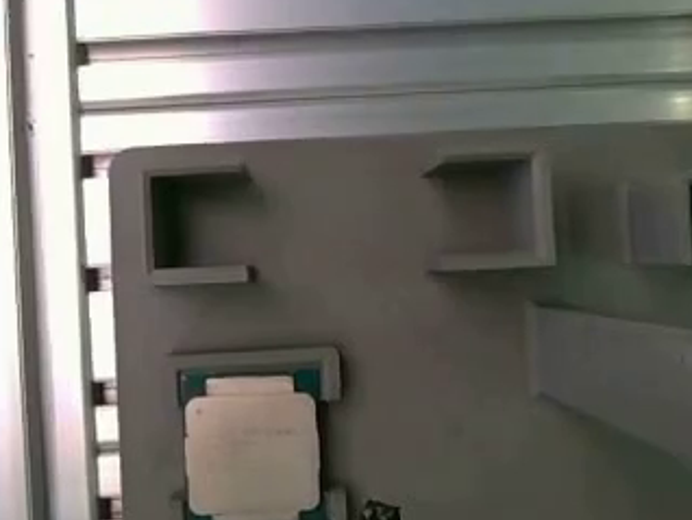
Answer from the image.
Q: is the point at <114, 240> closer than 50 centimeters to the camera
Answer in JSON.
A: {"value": true}
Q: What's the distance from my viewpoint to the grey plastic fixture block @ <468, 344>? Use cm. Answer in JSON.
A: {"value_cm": 30.3}
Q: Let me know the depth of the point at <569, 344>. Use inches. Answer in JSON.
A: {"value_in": 10.5}
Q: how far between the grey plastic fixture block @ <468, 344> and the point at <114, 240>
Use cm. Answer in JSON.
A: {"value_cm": 12.8}
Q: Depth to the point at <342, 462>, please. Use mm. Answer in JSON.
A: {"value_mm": 300}
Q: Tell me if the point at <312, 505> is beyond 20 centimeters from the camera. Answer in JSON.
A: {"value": true}
